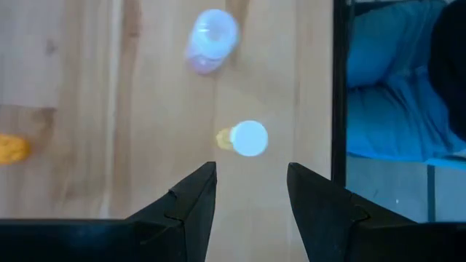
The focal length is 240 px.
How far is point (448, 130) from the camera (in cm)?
48.0
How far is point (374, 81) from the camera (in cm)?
55.7
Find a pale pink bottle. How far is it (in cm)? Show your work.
Position in the image: (214, 37)
Opposite edges: (191, 32), (231, 52)
Span in the image = sqrt((231 - 191)^2 + (52 - 32)^2) = 45 px
Actual span ≈ 3.3 cm
Depth = focal length * actual span / span in the image = 240 * 3.3 / 45 = 17.6 cm
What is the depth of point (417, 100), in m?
0.50
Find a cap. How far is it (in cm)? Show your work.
Position in the image: (248, 134)
Opposite edges: (230, 138), (267, 138)
Span in the image = 267 - 230 = 37 px
Actual span ≈ 2.6 cm
Depth = focal length * actual span / span in the image = 240 * 2.6 / 37 = 16.9 cm
